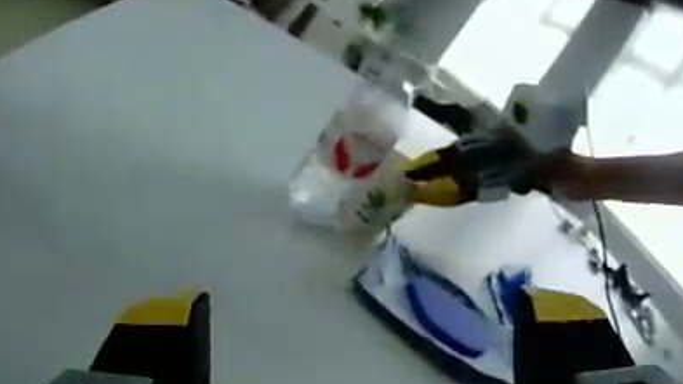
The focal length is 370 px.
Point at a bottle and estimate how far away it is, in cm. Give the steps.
Pixel: (353, 146)
Edges: (319, 133), (381, 166)
Span in the image = √((381 − 319)² + (166 − 133)²) = 70 px
Real span ≈ 6.1 cm
Depth = focal length × real span ÷ span in the image = 370 × 6.1 ÷ 70 = 32.2 cm
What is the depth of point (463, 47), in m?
4.439
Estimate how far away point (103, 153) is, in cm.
23.8
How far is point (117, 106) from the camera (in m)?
0.294
